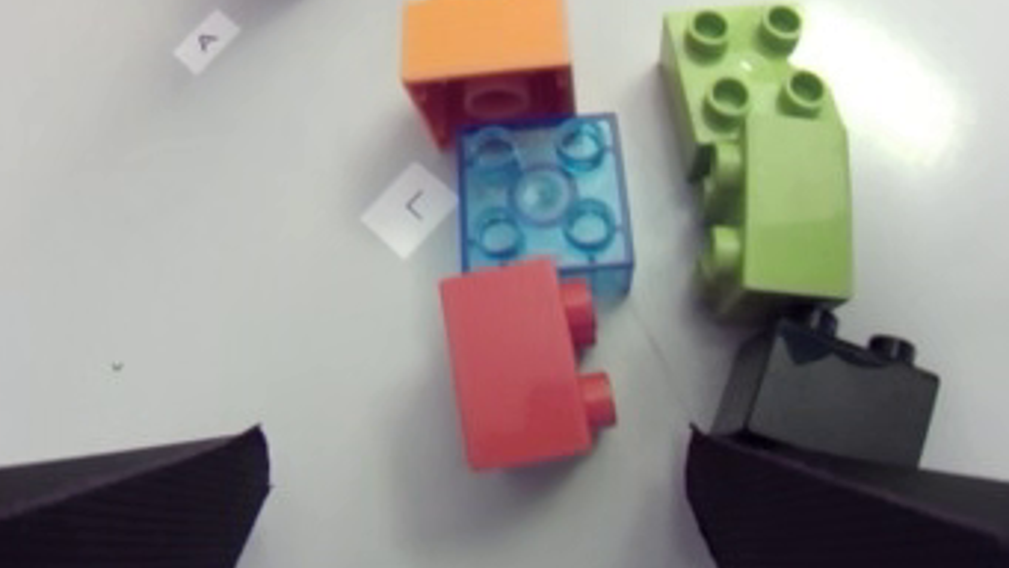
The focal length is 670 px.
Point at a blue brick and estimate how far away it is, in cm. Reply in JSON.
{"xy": [540, 167], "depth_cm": 12.4}
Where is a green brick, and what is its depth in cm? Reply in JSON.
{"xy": [776, 187], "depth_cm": 10.2}
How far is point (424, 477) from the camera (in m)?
0.131
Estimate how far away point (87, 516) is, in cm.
5.7
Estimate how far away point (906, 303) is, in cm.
12.1
